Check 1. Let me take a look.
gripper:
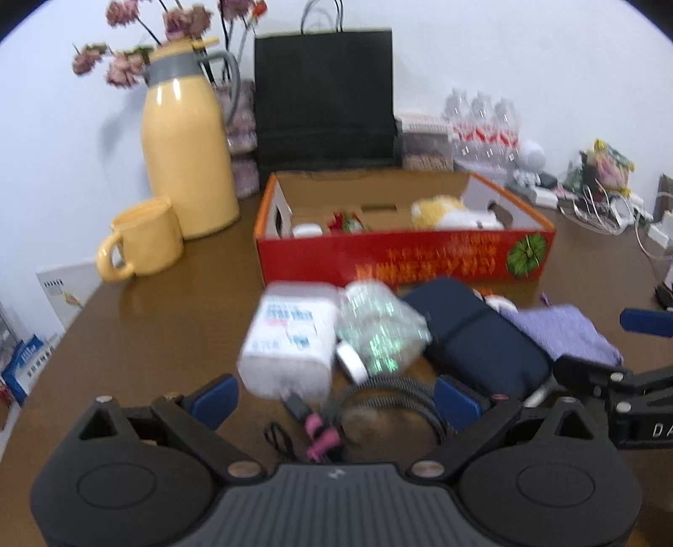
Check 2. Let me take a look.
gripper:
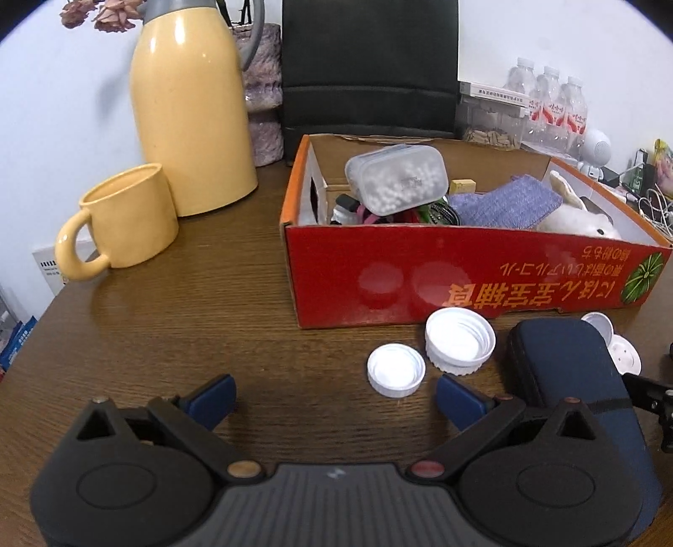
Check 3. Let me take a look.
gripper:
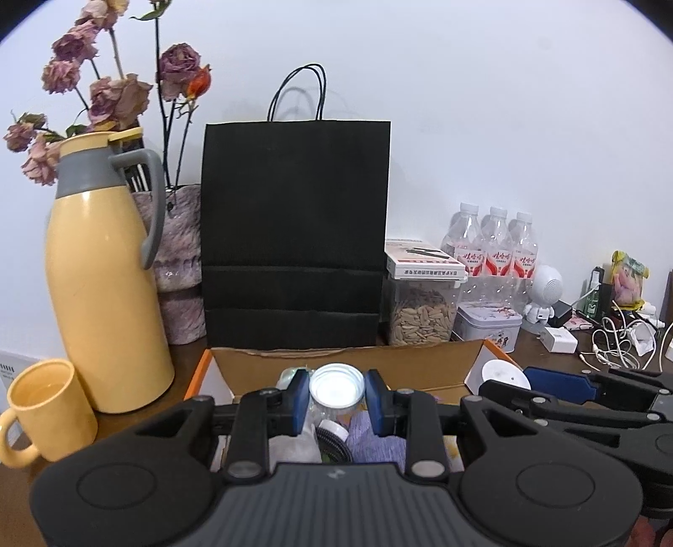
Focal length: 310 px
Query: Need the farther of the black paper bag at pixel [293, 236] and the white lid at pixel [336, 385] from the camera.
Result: the black paper bag
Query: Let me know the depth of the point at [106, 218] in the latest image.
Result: 0.241 m
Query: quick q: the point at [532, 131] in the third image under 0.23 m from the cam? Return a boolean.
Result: false
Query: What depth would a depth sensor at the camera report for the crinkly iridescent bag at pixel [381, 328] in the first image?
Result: 0.205 m
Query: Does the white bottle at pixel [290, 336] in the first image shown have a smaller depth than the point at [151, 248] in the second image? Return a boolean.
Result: true
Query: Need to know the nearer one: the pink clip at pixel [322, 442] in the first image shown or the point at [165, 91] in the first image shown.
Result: the pink clip at pixel [322, 442] in the first image shown
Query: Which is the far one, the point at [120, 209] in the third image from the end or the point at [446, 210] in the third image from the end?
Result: the point at [120, 209] in the third image from the end
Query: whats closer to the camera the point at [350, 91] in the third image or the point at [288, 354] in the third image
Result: the point at [288, 354] in the third image
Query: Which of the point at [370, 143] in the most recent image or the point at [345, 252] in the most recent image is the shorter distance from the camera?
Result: the point at [370, 143] in the most recent image
